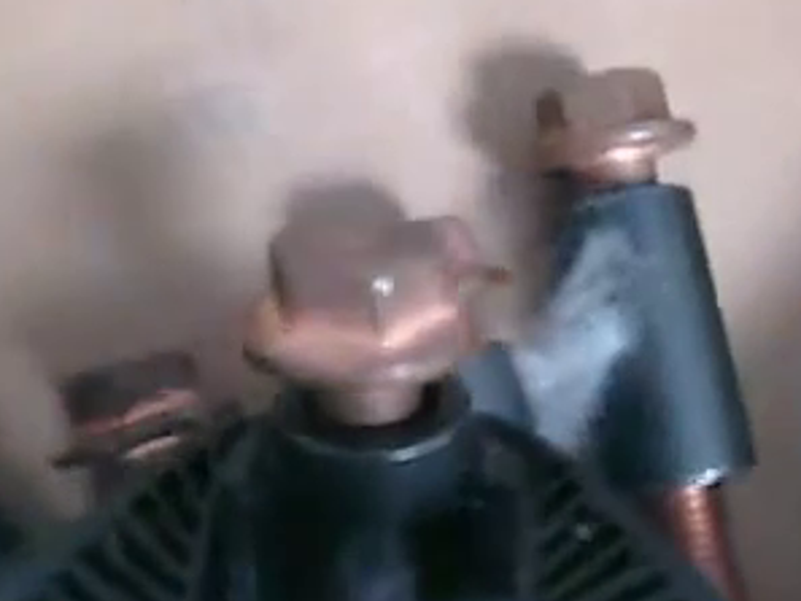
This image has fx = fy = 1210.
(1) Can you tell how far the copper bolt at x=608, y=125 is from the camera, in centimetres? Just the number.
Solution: 15.8
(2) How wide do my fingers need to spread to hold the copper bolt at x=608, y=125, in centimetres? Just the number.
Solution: 2.0
